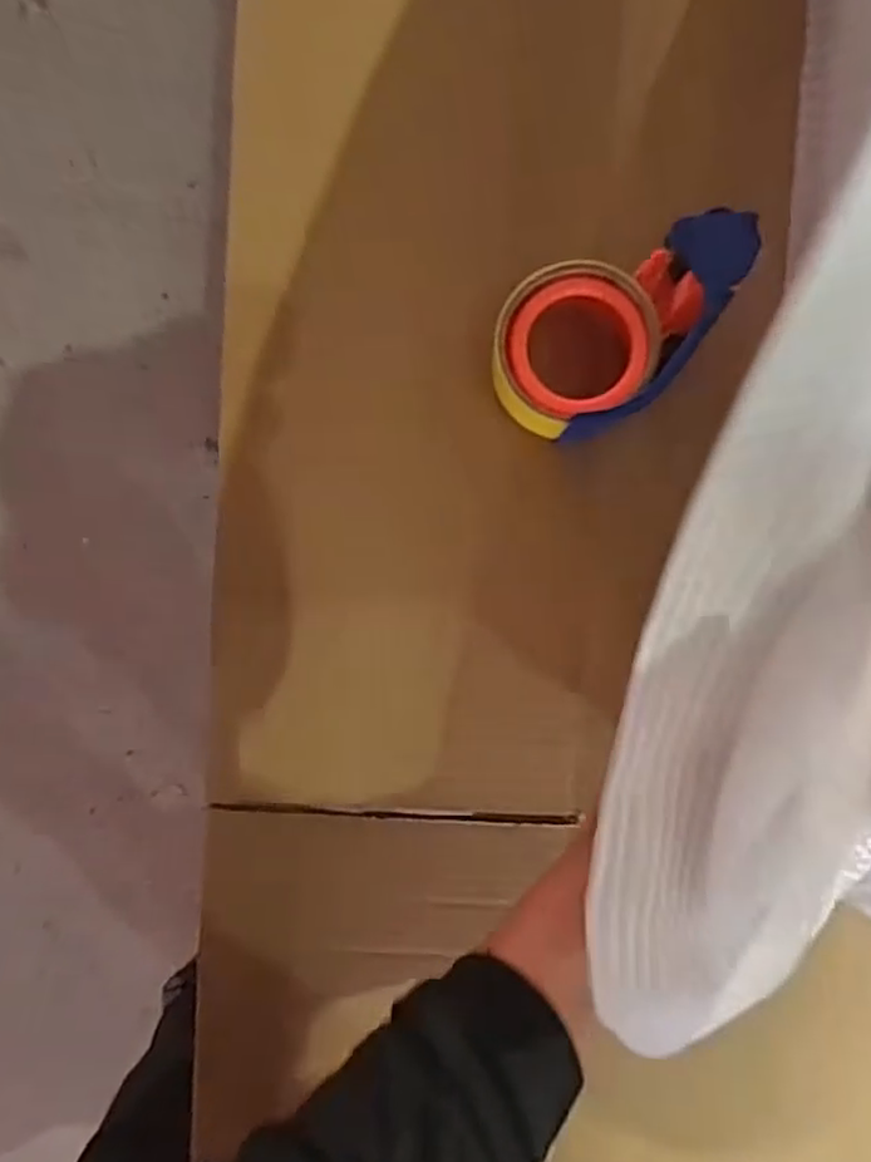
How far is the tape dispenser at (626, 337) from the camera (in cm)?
41.9
